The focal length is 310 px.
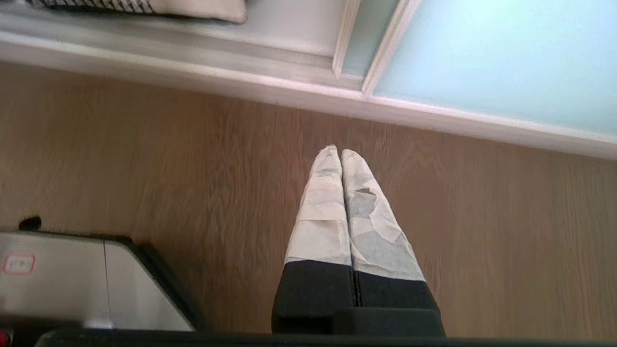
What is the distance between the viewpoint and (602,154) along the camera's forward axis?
28.47 inches

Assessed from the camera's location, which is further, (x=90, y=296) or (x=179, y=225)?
(x=179, y=225)

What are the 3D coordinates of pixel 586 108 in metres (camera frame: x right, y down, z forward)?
(0.515, -0.123, 0.573)

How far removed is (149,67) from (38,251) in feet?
1.372

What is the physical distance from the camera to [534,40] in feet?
1.414

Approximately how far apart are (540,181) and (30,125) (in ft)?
3.763

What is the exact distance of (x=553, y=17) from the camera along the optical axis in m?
0.390

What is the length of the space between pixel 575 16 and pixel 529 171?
427mm

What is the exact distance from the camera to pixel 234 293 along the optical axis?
617mm

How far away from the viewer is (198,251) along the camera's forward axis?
0.629 meters

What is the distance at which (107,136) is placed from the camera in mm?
665

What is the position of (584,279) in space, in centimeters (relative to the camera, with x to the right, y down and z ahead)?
(60.9, 23.4, 68.2)

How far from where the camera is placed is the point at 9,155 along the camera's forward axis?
25.19 inches

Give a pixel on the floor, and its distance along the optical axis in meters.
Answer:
(145,168), 0.657 meters

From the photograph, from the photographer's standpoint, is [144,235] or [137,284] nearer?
[137,284]

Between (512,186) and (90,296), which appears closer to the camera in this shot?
(90,296)

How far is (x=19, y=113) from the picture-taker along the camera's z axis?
66.1 cm

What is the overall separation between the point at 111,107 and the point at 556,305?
3.496 feet
